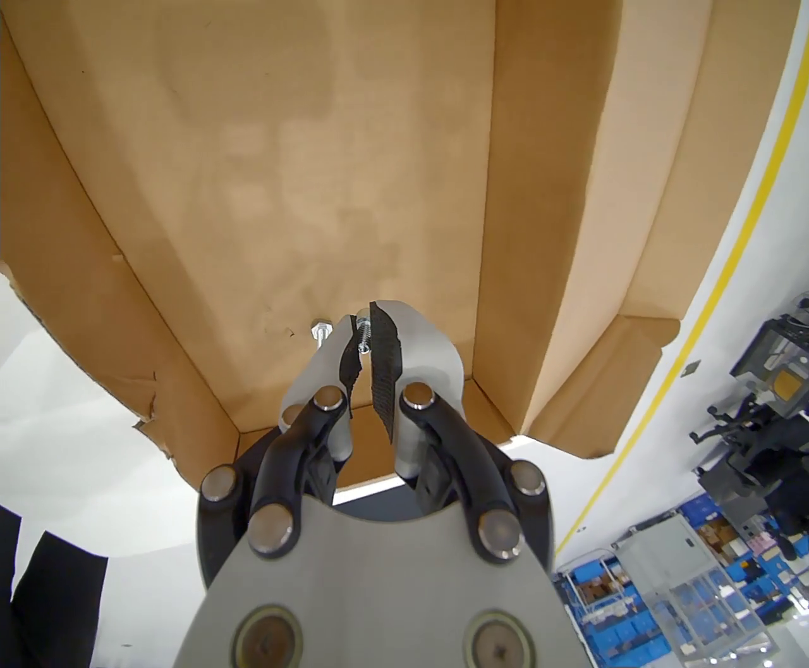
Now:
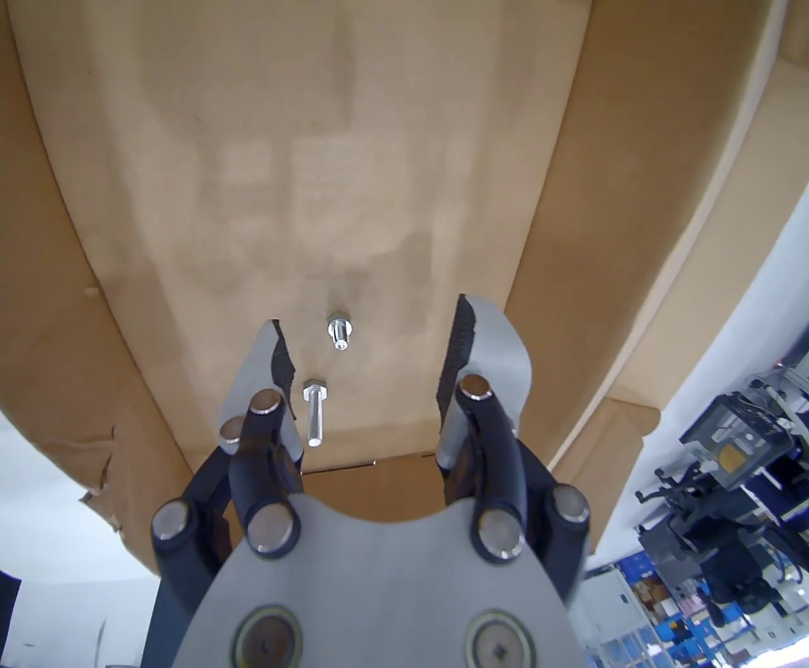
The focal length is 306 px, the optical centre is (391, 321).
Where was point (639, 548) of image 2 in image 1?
[701, 490]
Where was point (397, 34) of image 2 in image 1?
out of view
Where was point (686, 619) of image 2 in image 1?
[757, 557]
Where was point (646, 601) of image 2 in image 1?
[713, 544]
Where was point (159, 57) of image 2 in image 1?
[131, 45]
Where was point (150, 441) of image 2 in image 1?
[190, 389]
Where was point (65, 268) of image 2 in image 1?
[91, 238]
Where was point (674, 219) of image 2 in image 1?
[596, 81]
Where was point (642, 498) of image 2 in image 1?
[697, 439]
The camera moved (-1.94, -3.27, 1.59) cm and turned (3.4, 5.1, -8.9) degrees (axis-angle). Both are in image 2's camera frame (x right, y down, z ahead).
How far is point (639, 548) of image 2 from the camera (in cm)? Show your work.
Match in image 1: (701, 490)
Lens distortion: too large to triangulate
Depth: about 409.2 cm
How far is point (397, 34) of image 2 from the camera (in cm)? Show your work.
Match in image 1: out of view, so can't triangulate
Depth: about 10.2 cm
